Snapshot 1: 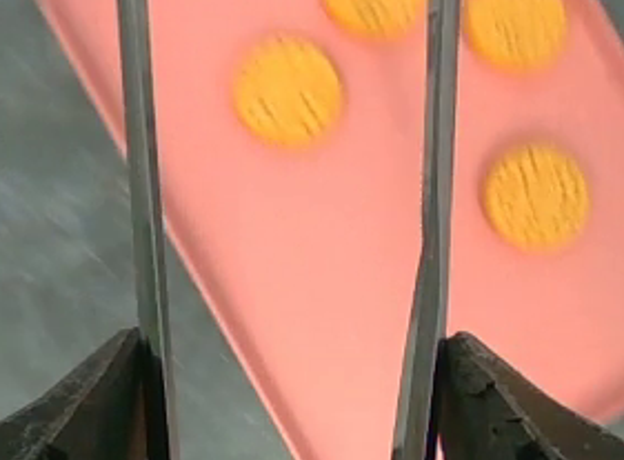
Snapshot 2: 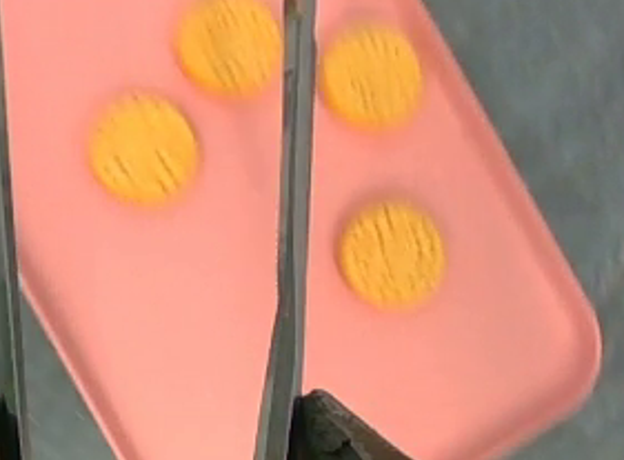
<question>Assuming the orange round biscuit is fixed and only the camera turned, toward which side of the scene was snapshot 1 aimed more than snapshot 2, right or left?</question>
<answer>left</answer>
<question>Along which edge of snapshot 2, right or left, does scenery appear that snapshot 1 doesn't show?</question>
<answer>right</answer>
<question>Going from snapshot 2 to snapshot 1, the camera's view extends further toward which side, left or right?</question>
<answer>left</answer>
